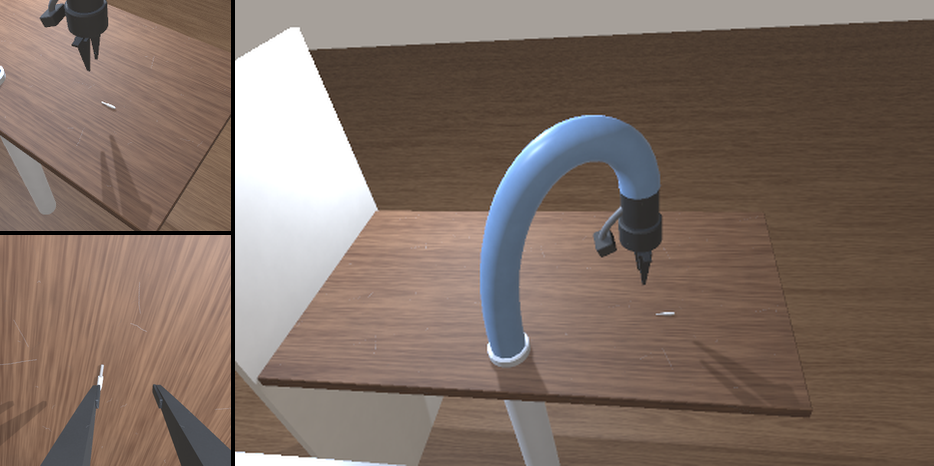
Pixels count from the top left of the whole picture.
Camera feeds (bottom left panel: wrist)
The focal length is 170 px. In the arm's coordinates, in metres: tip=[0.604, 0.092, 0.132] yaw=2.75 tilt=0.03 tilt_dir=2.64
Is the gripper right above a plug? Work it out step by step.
Plug: pixel (100, 376)
Spot straight below the gripper: (117, 345)
Offset right in the picture ≈ -0.023 m
Offset up in the picture ≈ -0.043 m
Picture right, in the arm's axes = (cos(yaw), sin(yaw)) = (cos(2.75), sin(2.75)) = (-0.924, 0.382)
Picture up, in the arm's axes = (-sin(yaw), cos(yaw)) = (-0.382, -0.924)
Move = offset right × picture right + offset up × picture up = -0.023 × (-0.924, 0.382) + (-0.043) × (-0.382, -0.924) = (0.038, 0.031) m
Goal = tip + move = (0.604, 0.092) + (0.038, 0.031) = (0.642, 0.123) m
Distance to move = √(0.038² + 0.031²) = 0.049 m
Lined up (within 0.02 m)? 0.049 ≥ 0.02, so no
